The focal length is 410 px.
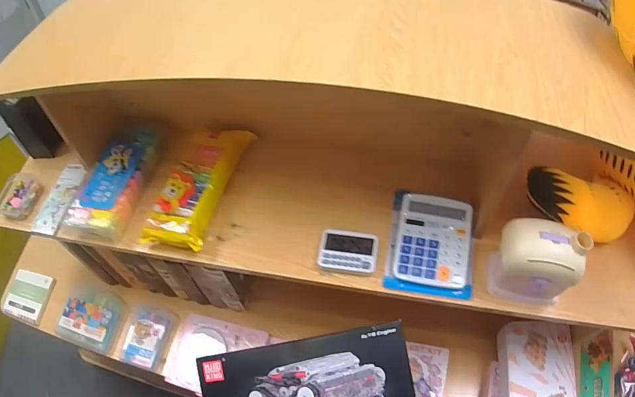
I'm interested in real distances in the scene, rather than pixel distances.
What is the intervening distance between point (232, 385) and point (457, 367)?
0.493 metres

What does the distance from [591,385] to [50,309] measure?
1402mm

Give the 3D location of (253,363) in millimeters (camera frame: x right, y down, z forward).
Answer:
(-94, 239, 559)

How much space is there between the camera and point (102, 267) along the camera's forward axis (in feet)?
2.956

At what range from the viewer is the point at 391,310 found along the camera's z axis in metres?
0.850

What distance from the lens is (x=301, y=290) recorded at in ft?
2.907

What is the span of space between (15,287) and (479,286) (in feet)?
4.041

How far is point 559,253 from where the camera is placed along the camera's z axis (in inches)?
19.33

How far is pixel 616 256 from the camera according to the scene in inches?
24.02

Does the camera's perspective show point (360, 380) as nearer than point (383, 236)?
Yes

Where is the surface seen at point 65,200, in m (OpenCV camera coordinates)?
(-0.541, -0.015, 0.765)

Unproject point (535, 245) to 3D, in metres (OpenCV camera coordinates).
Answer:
(0.299, 0.055, 0.505)

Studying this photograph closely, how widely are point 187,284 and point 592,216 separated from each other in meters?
0.803

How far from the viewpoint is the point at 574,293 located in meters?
0.588

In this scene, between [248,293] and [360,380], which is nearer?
[360,380]

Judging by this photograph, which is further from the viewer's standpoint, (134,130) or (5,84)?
(134,130)

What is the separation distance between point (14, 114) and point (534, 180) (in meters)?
1.082

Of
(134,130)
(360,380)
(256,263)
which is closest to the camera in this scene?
(360,380)

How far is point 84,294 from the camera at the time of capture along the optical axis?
3.032 ft

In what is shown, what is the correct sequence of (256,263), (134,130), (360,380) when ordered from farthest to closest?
(134,130) > (256,263) > (360,380)

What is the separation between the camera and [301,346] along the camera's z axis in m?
0.568

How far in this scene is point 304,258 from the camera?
0.653 m

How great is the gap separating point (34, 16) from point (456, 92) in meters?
3.242
